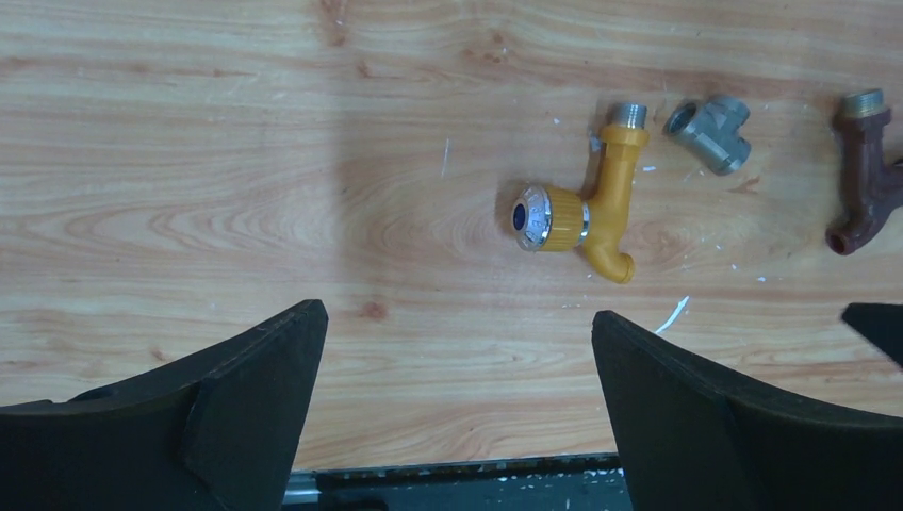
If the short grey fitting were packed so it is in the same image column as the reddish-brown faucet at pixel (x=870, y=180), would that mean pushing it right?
yes

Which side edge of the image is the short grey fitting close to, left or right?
right

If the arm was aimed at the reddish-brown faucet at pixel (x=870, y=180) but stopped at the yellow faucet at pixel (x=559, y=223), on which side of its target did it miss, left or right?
left

